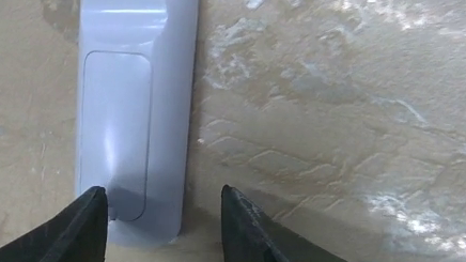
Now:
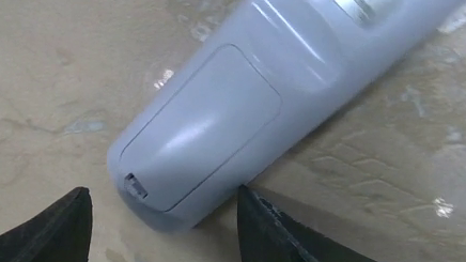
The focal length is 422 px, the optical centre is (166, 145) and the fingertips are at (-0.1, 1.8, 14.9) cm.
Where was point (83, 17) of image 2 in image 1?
out of view
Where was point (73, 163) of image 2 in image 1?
out of view
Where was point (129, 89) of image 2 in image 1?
[22, 93]
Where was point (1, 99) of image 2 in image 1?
out of view
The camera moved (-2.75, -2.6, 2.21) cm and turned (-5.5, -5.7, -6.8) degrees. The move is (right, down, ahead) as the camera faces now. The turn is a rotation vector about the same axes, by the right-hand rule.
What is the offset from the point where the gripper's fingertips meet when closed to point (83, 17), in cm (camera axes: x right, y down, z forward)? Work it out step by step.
Match in image 1: out of view, so can't triangulate
Estimated depth ~ 17.5 cm
Right of the camera = (x - centre x) * depth / focal length = (83 - 166) * 17.5 / 422 = -3.4 cm
Down from the camera = (y - centre y) * depth / focal length = (17 - 145) * 17.5 / 422 = -5.3 cm
From the fingertips = (right, down, depth) - fingertips = (-3.4, -5.3, 17.5) - (-0.1, 1.8, 14.9) = (-3.3, -7.1, 2.6) cm
If I closed now, would that point be between the fingertips? no
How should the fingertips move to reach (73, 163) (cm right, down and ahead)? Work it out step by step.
Match in image 1: out of view, so can't triangulate
Estimated depth ~ 19.4 cm
Right of the camera = (x - centre x) * depth / focal length = (73 - 166) * 19.4 / 422 = -4.3 cm
Down from the camera = (y - centre y) * depth / focal length = (163 - 145) * 19.4 / 422 = 0.8 cm
From the fingertips = (right, down, depth) - fingertips = (-4.3, 0.8, 19.4) - (-0.1, 1.8, 14.9) = (-4.2, -1.0, 4.5) cm
If I closed now, would that point be between the fingertips? no
